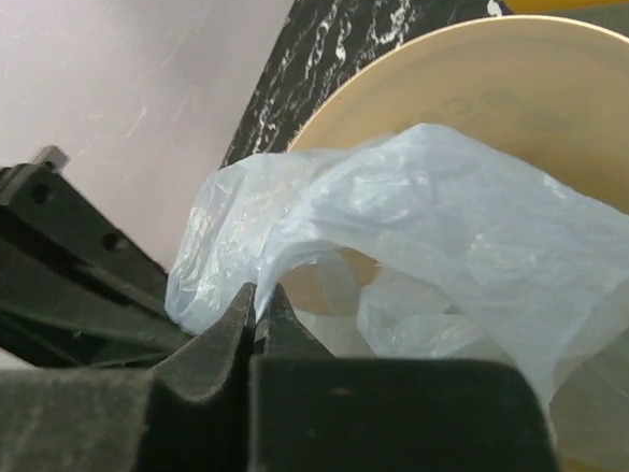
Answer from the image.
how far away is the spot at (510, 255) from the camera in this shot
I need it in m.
0.166 m

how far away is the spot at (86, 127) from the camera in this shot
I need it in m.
0.707 m

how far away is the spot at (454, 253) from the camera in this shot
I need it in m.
0.165 m

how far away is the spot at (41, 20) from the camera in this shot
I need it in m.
0.623 m

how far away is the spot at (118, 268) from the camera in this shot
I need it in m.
0.183 m

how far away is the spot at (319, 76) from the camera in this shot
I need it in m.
0.692 m

